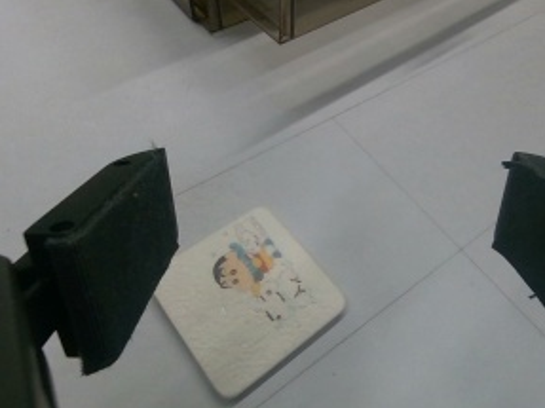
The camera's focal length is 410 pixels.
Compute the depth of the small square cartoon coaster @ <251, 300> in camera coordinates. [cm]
15.7
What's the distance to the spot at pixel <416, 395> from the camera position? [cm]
14.1
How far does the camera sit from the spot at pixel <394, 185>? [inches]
7.5
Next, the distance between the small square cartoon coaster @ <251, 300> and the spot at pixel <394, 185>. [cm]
8.6
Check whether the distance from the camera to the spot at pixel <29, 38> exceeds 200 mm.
yes
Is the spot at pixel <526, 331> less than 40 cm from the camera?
yes
